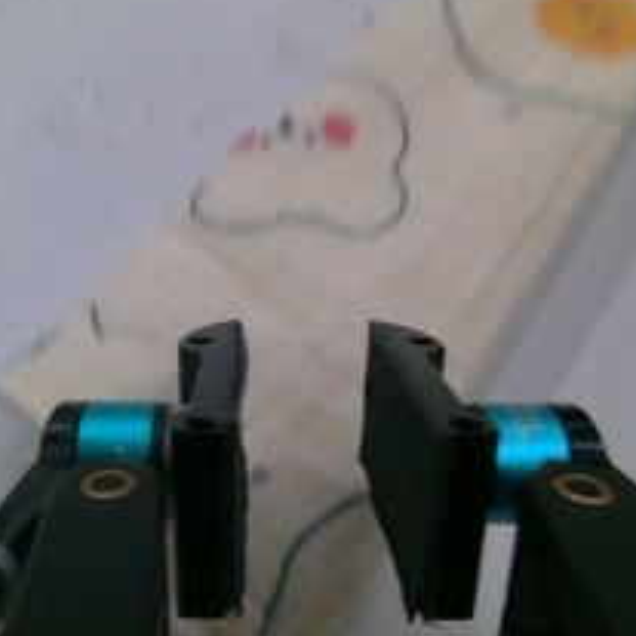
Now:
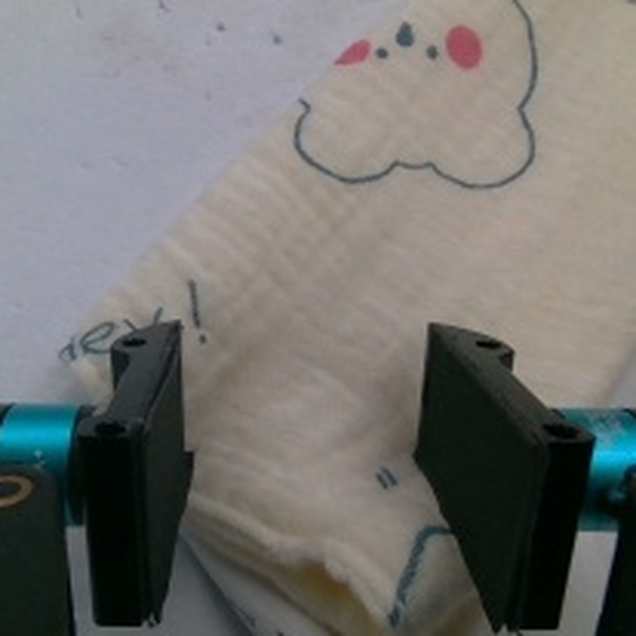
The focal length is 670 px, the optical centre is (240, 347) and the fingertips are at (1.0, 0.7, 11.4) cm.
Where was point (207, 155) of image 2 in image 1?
[133, 223]
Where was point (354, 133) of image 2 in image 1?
[254, 195]
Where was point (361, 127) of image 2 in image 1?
[258, 189]
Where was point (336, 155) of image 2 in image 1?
[242, 211]
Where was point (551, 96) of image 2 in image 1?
[419, 158]
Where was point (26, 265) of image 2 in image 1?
out of view
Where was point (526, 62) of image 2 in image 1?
[397, 131]
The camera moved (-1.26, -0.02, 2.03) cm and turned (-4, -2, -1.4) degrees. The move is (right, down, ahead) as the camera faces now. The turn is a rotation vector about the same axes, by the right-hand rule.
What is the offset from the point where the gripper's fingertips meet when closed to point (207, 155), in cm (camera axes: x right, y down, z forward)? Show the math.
Same point in image 1: (133, 223)
Lens distortion: small
With the camera's turn undone = (133, 223) rotated by (4, 2, 1.4) degrees = (159, 172)
Disparity in x = 159 − 207 = -48 px
Pixels from centre = 159 − 240 = -81 px
Depth = (focal length × move right − pixels from centre × move ahead) / disparity = (670 × (-1.26) − (-81) × 2.03) / (-48) = (-844.2 − (-164.43)) / (-48) = -679.77 / (-48) = 14.2 cm
Right of the camera = (x − centre x) × depth / focal length = (207 − 240) × 14.2 / 670 = -0.7 cm
Down from the camera = (y − centre y) × depth / focal length = (155 − 347) × 14.2 / 670 = -4.1 cm
Offset = (right, down, depth) − fingertips = (-0.7, -4.1, 14.2) − (1.0, 0.7, 11.4) = (-1.7, -4.8, 2.8) cm
If I closed now, would that point be between the fingertips? no
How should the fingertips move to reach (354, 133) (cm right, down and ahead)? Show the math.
Same point in image 1: (254, 195)
Lens distortion: small
With the camera's turn undone = (254, 195) rotated by (4, 2, 1.4) degrees = (282, 145)
Disparity in x = 282 − 354 = -72 px
Pixels from centre = 282 − 240 = 42 px
Depth = (focal length × move right − pixels from centre × move ahead) / disparity = (670 × (-1.26) − 42 × 2.03) / (-72) = (-844.2 − 85.26) / (-72) = -929.46 / (-72) = 12.9 cm
Right of the camera = (x − centre x) × depth / focal length = (354 − 240) × 12.9 / 670 = 2.2 cm
Down from the camera = (y − centre y) × depth / focal length = (133 − 347) × 12.9 / 670 = -4.1 cm
Offset = (right, down, depth) − fingertips = (2.2, -4.1, 12.9) − (1.0, 0.7, 11.4) = (1.2, -4.8, 1.5) cm
If I closed now, would that point be between the fingertips? no
